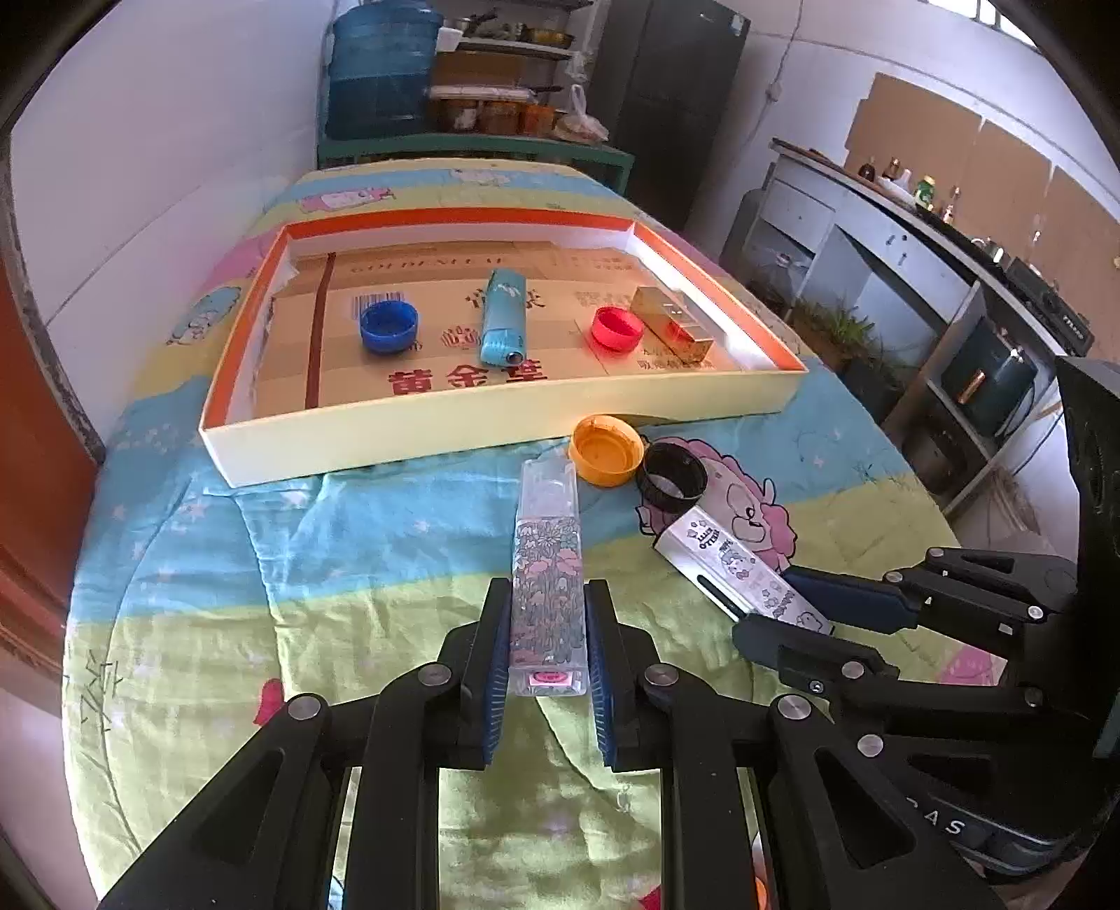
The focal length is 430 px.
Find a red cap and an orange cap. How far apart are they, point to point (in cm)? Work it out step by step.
Red cap: pixel (617, 327), depth ≈ 24.8 cm
Orange cap: pixel (606, 450), depth ≈ 18.0 cm
Gap in the image plane ≈ 8.1 cm
Depth gap = 24.8 - 18.0 = 6.8 cm
Total distance = √(gap in the image plane² + depth gap²) = √(8.1² + 6.8²) = 10.6 cm
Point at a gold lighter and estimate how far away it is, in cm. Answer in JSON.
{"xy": [674, 323], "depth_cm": 24.5}
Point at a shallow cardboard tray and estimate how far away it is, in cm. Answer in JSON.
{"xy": [491, 414], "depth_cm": 16.0}
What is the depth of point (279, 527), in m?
0.135
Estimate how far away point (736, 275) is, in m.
1.452
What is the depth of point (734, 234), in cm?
157.9
